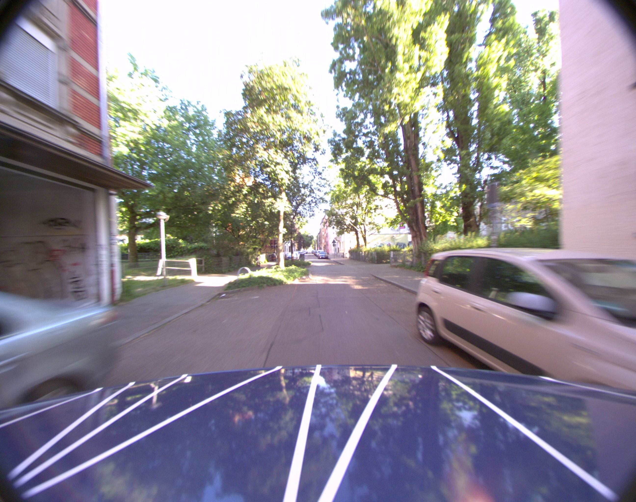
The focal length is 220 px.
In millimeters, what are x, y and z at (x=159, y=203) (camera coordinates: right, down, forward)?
(-9522, -2974, 13345)

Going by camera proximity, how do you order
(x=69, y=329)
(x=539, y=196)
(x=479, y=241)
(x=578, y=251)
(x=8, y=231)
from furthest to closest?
1. (x=539, y=196)
2. (x=479, y=241)
3. (x=8, y=231)
4. (x=578, y=251)
5. (x=69, y=329)

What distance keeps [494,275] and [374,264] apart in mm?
18873

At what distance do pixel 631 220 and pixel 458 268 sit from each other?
4205 mm

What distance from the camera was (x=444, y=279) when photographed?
10.6 feet

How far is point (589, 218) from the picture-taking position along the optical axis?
4.77m

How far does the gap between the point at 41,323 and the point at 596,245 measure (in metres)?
8.89

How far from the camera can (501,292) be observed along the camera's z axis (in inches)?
104

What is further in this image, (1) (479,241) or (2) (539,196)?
(2) (539,196)

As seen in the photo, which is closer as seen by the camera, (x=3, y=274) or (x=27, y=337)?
(x=27, y=337)

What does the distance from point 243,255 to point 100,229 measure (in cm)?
1457

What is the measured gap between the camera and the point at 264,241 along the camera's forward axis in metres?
36.6

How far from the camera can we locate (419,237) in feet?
48.9

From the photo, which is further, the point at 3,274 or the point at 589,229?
the point at 3,274

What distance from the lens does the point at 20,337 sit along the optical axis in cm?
167

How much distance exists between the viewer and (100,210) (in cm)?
636

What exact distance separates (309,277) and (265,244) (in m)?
26.0

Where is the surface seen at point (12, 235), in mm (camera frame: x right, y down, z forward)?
(-8355, -494, 6081)

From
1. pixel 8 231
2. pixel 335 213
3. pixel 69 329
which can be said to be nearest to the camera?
pixel 69 329

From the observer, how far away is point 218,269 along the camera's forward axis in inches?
648

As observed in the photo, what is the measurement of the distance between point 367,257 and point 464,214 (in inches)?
420

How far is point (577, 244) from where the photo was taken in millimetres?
5014

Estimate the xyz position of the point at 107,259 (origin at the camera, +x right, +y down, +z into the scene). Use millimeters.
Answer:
(-6134, 169, 6459)
